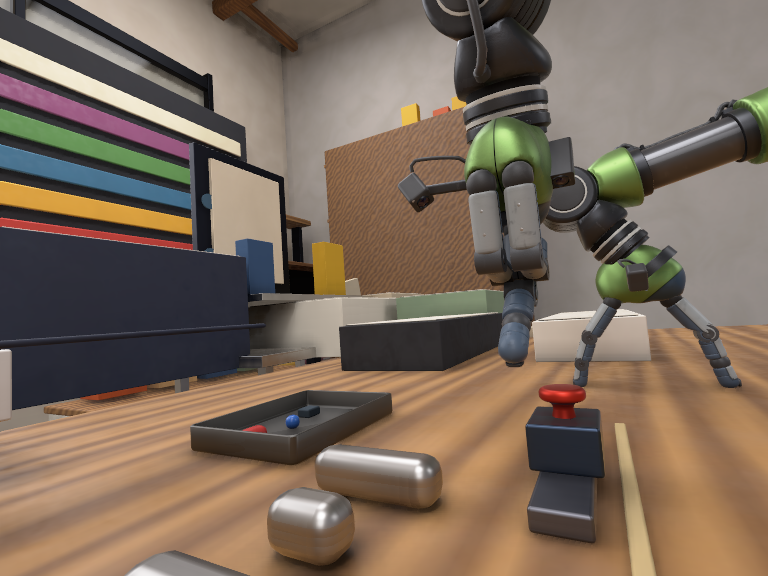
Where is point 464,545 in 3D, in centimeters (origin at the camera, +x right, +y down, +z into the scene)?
(3.6, 11.5, 17.8)

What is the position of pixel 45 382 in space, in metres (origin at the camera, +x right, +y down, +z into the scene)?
(-0.559, 0.156, 0.658)

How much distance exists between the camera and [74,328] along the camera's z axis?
27.63 inches

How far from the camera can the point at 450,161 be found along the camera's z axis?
9.874 feet

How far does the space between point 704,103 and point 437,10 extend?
11.059 feet

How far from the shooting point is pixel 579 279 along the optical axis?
300.1cm

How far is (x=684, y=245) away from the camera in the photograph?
2703 millimetres

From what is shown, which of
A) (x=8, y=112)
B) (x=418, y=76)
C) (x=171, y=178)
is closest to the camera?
(x=8, y=112)

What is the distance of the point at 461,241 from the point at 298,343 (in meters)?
2.014

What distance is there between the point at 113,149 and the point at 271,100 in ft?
6.779

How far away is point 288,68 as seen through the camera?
4.454 metres

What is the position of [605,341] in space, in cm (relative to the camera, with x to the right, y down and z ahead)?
(38.1, 9.2, 68.6)

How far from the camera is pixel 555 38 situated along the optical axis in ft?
10.271

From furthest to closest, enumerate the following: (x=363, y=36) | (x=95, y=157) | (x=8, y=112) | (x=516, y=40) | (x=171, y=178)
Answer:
1. (x=363, y=36)
2. (x=171, y=178)
3. (x=95, y=157)
4. (x=8, y=112)
5. (x=516, y=40)

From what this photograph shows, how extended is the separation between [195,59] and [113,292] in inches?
140.26

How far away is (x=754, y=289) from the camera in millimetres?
2525

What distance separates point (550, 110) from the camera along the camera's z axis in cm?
313.3

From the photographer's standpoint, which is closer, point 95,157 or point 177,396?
point 177,396

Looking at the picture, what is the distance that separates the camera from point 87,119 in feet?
8.287

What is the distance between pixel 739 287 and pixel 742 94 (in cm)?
125.0

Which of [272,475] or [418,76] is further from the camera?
[418,76]

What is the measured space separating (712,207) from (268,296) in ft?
9.781

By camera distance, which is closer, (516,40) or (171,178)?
(516,40)
